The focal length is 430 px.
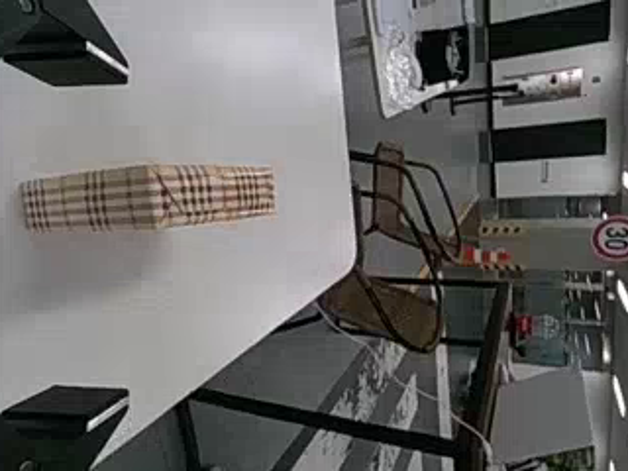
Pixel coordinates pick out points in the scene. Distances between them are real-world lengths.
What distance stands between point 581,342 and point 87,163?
11389 millimetres

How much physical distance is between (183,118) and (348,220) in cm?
34.5

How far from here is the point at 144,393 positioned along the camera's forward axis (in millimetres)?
329

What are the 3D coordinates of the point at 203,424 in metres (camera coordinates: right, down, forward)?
(-0.467, 0.801, 1.820)

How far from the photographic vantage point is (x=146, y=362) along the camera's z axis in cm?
33.2

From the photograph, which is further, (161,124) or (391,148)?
(391,148)

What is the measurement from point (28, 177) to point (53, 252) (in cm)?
4.7

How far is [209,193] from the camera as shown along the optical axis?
0.23 m

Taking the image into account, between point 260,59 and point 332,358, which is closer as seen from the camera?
point 260,59

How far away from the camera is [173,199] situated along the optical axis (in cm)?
20.9

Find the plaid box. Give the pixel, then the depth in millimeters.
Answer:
(156, 199), 200 millimeters

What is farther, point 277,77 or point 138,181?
point 277,77

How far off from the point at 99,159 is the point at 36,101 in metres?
0.05

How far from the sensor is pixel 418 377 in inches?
168.24

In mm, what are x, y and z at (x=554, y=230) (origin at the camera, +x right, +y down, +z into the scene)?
(4148, -87, 7143)

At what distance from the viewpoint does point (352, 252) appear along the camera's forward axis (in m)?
0.68

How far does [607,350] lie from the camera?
918.1 cm

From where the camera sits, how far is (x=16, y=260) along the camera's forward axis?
0.25m
